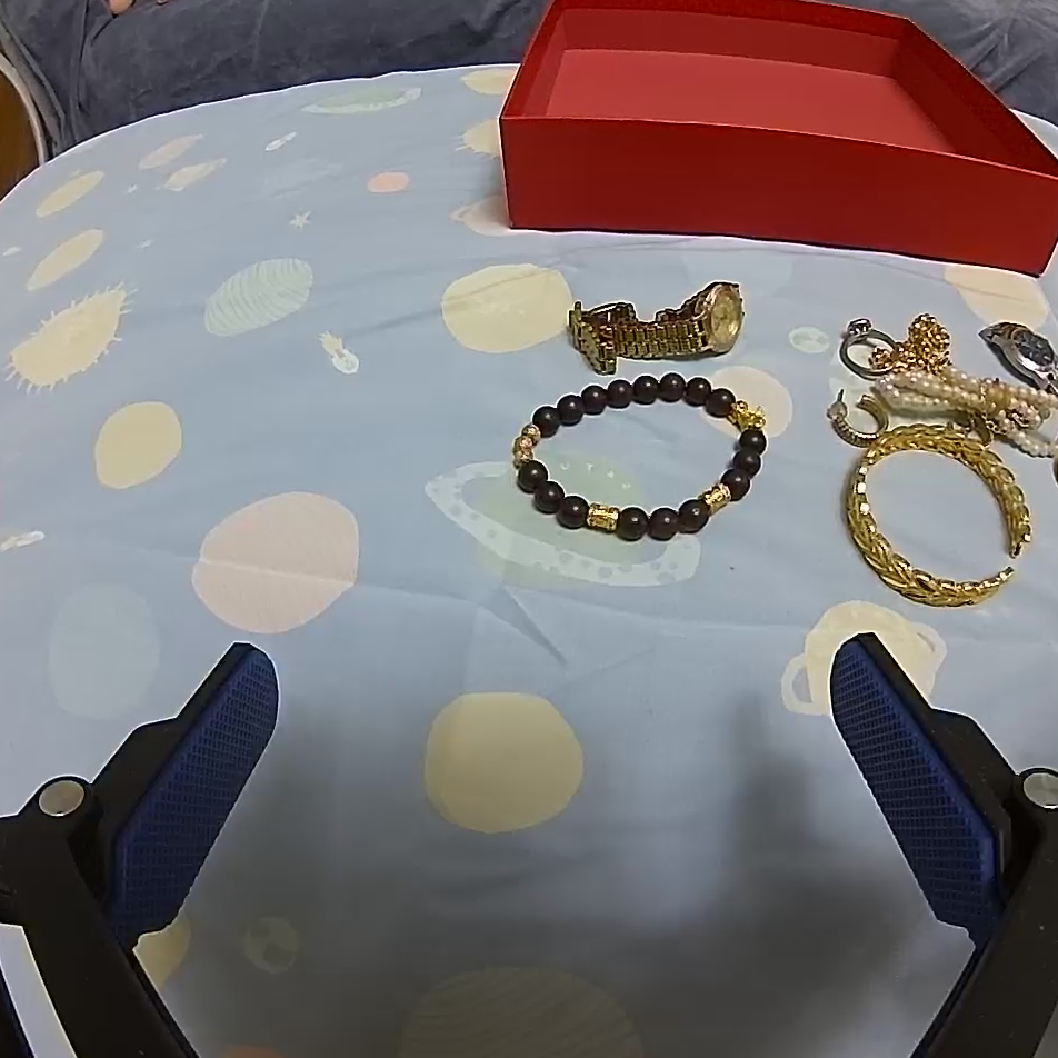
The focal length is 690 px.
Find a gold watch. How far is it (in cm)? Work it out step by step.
Location: (706, 325)
Edges: (572, 341), (742, 315)
Apparent size = √((742 - 572)² + (341 - 315)²) = 172 px
Real size ≈ 5.7 cm
Distance from the camera = focal length · real size / apparent size = 690 · 5.7 / 172 = 22.9 cm
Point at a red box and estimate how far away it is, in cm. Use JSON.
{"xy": [835, 149], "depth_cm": 22.3}
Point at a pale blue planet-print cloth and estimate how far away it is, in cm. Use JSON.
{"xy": [557, 867], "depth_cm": 12.5}
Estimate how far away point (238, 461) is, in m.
0.20
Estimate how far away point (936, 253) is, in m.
0.25
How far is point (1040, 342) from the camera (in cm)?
21.4
